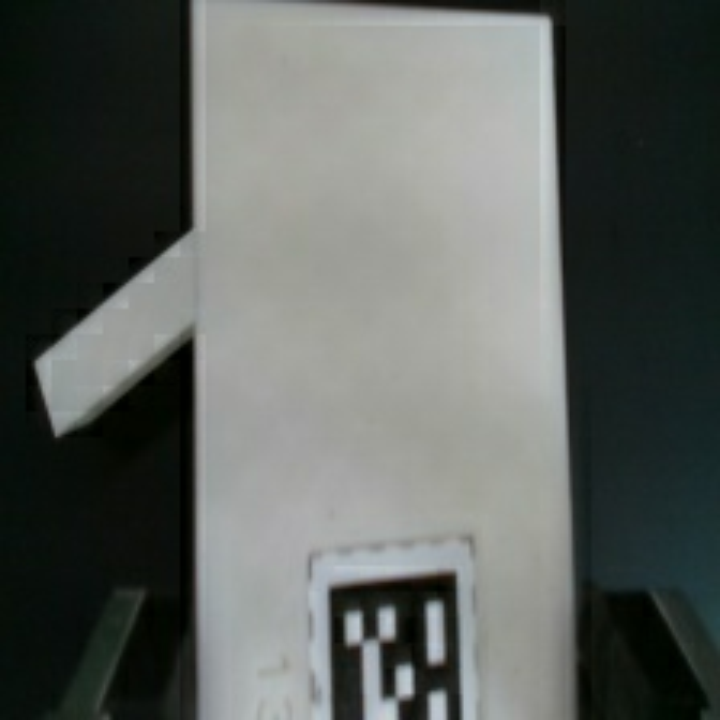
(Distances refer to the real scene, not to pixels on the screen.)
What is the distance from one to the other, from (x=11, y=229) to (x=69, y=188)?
0.031m

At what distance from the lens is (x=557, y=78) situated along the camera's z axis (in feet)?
0.805

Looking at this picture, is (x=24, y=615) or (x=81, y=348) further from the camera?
(x=24, y=615)

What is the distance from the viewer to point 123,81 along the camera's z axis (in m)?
0.243

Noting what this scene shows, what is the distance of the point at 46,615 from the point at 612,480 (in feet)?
0.924

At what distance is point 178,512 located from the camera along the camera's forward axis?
0.249 metres

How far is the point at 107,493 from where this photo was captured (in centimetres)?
24.9

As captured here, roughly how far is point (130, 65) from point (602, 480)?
0.256m

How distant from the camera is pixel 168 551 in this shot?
250mm

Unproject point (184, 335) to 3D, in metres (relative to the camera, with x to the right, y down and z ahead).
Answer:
(-0.079, -0.005, 0.222)

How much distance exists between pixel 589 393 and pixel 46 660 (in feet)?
0.913

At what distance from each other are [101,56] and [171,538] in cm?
13.4

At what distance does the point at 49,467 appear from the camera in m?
0.248

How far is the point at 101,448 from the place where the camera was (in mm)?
248

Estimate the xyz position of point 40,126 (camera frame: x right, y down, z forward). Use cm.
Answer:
(-15.5, -6.1, 24.3)

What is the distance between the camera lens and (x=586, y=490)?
0.252m

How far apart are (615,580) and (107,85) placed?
28.2 centimetres

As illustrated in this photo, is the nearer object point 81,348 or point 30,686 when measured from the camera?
point 81,348

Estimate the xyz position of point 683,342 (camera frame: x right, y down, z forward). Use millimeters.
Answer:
(156, -3, 251)

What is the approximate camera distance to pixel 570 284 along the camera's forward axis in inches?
9.80
